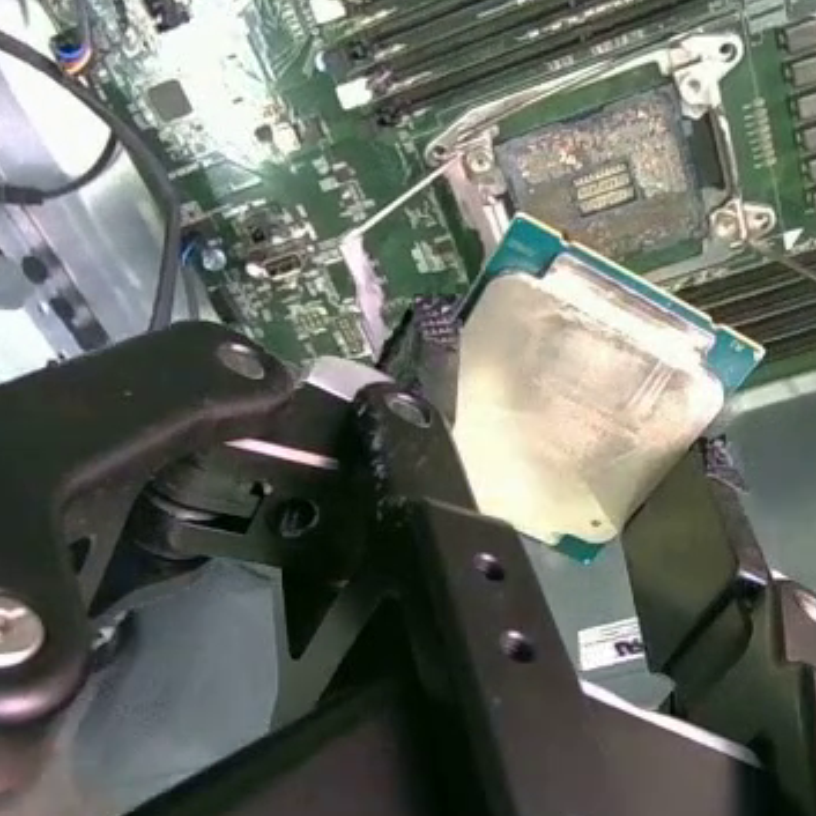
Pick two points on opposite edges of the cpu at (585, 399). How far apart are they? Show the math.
Physical size ≈ 4.4 cm
Opposite edges: (463, 300), (668, 466)
Size in pixels = √((668 - 463)² + (466 - 300)²) = 264 px
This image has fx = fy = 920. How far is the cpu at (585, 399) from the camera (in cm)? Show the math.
Depth = focal length · physical size / size in pixels = 920 · 4.4 / 264 = 15.3 cm
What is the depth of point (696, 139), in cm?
29.0
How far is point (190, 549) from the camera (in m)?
0.100
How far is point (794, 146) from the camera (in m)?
0.292
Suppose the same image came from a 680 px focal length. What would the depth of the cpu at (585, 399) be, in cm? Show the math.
Depth = focal length · physical size / size in pixels = 680 · 4.4 / 264 = 11.3 cm
